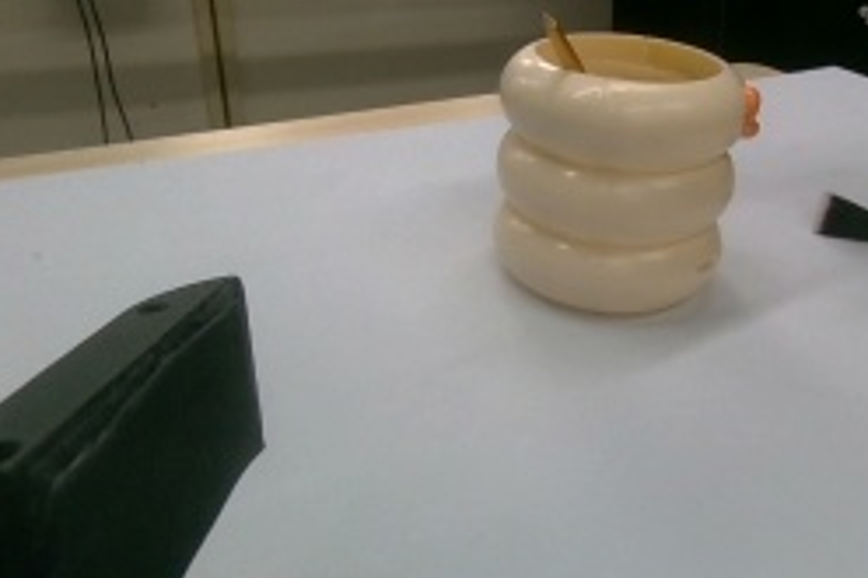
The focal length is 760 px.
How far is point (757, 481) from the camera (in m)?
0.242
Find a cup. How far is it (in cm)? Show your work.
Position in the image: (614, 176)
Edge pixels: (498, 152), (729, 193)
Span in pixels = sqrt((729 - 498)^2 + (193 - 152)^2) = 235 px
Physical span: about 9.6 cm
Depth = focal length * physical span / span in pixels = 760 * 9.6 / 235 = 31.0 cm
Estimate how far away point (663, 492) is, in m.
0.236
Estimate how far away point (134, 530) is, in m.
0.064
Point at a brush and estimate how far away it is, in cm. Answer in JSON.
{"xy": [852, 215], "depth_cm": 39.9}
